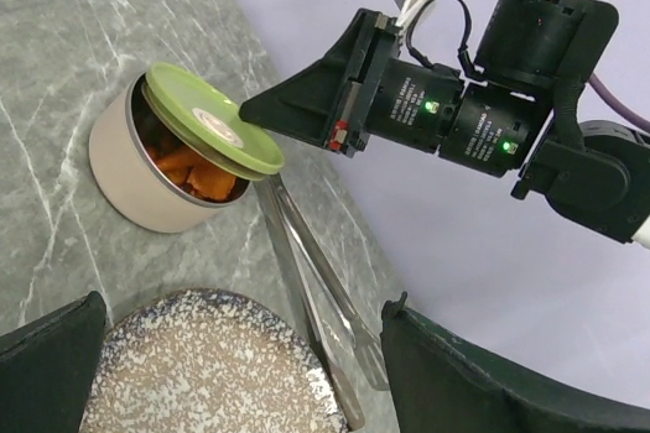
Query: Pushing the lid from its right side in the image, would it travel toward the middle or the edge of the photo? Answer in JSON.
Result: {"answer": "the edge"}
Query: If a curtain were drawn across the photo starting from the left edge, would the lid be hidden before the centre is? Answer in JSON.
Result: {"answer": "yes"}
